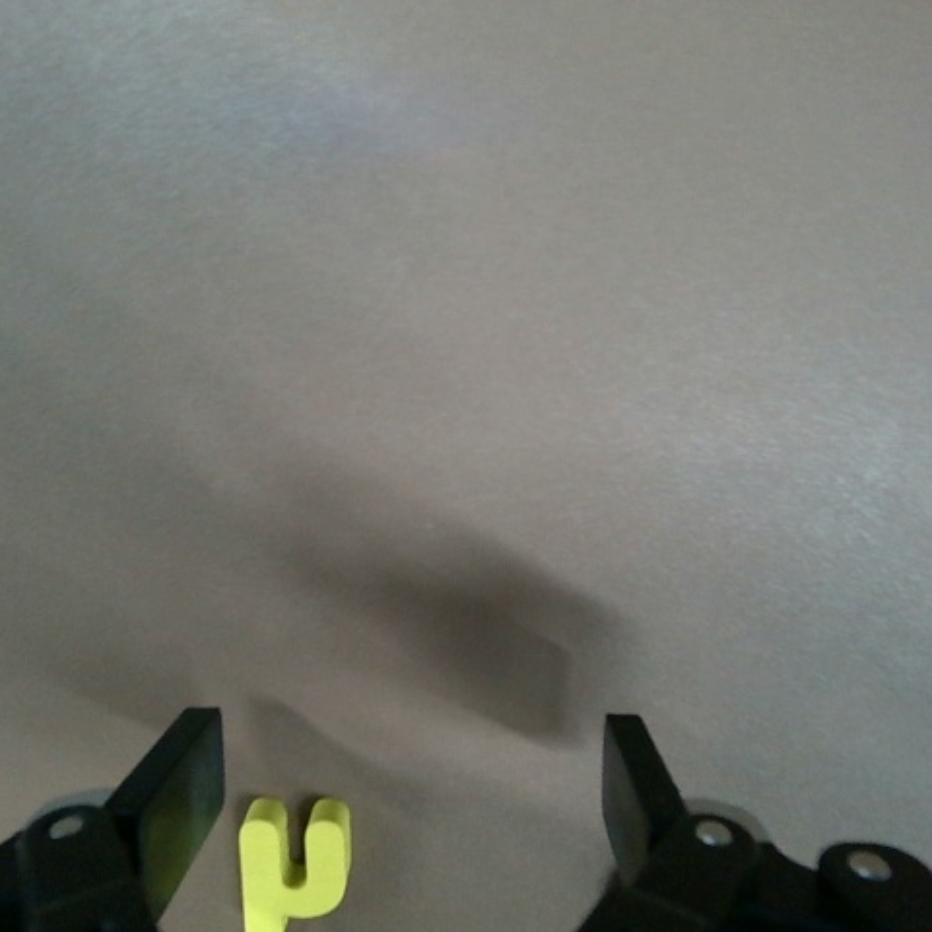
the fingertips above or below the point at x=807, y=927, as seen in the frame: Above.
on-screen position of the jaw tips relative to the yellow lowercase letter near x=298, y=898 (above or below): Above.
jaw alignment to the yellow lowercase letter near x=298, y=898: 0.026 m to the left; 0.032 m down.
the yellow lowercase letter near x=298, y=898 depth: 0.166 m.
